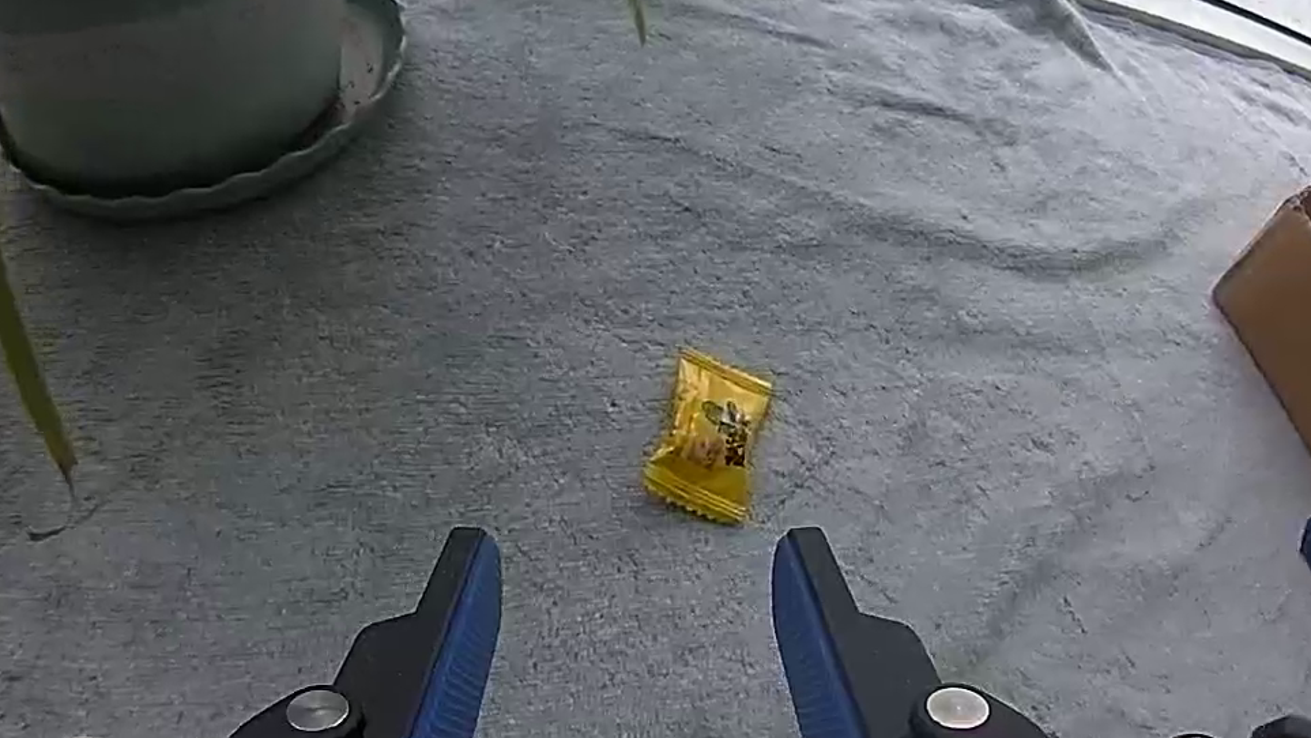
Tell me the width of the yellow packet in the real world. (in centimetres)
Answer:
2.5 cm.
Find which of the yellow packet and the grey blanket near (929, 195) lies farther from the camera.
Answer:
The grey blanket.
